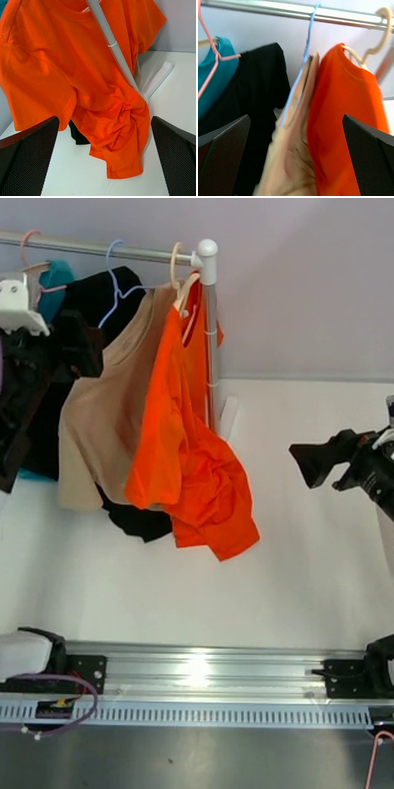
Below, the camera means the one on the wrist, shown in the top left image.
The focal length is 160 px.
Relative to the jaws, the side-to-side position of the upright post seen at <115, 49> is 22 mm to the right.
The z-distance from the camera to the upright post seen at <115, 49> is 387 mm.
